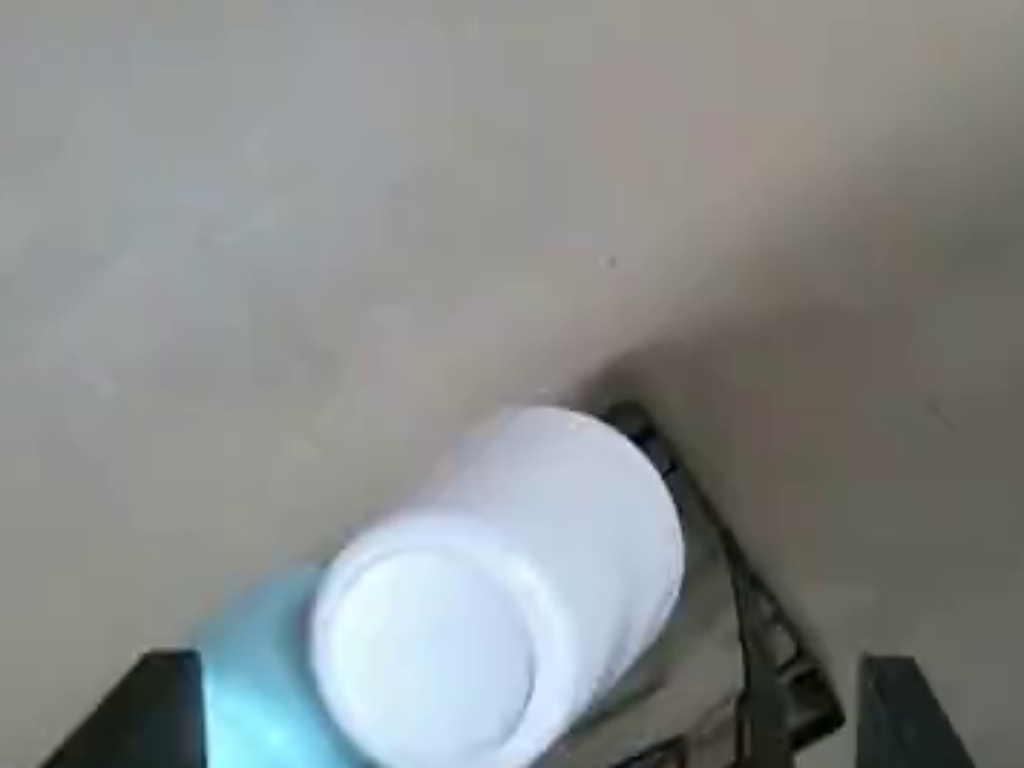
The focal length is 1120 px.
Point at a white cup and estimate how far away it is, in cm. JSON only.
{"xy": [481, 614], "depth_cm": 21.9}
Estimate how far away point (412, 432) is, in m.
0.389
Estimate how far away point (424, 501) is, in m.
0.235
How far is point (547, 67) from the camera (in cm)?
37.1
